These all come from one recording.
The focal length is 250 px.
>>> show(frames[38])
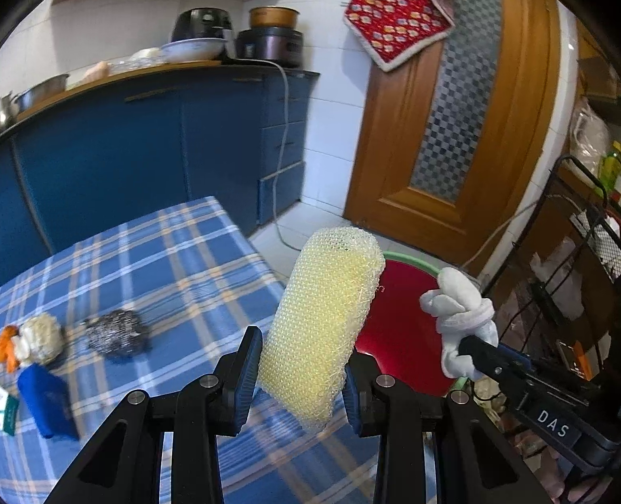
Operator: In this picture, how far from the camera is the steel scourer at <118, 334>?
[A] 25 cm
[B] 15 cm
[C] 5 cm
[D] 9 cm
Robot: B
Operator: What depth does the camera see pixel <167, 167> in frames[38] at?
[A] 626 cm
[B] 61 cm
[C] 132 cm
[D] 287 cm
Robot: B
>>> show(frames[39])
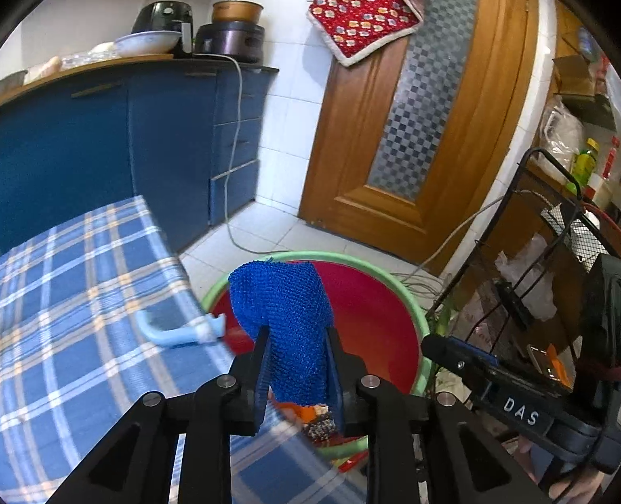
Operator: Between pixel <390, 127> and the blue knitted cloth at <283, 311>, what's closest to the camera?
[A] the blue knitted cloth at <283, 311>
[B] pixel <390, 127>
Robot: A
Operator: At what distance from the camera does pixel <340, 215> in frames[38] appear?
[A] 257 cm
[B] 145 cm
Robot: B
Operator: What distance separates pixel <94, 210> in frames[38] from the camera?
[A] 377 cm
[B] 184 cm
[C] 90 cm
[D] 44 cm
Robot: D
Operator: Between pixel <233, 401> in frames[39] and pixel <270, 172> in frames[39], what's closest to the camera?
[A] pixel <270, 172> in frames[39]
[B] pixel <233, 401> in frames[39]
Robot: B
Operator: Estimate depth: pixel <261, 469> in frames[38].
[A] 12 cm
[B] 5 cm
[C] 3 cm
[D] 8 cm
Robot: A
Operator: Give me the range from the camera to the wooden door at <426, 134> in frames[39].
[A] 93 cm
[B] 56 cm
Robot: A
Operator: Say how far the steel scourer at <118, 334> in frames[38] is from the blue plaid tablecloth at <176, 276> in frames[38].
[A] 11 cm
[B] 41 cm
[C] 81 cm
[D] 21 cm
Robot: A
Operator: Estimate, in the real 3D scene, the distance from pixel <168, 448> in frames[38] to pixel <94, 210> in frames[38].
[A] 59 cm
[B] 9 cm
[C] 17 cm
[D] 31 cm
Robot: A
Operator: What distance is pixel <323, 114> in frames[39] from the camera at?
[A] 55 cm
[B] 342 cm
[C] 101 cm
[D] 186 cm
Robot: C
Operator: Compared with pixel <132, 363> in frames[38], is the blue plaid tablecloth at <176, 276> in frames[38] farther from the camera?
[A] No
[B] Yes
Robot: B
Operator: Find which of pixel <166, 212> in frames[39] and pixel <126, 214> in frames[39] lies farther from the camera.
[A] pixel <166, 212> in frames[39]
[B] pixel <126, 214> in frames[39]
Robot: A
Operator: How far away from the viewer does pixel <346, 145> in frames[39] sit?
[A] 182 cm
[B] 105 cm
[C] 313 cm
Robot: B
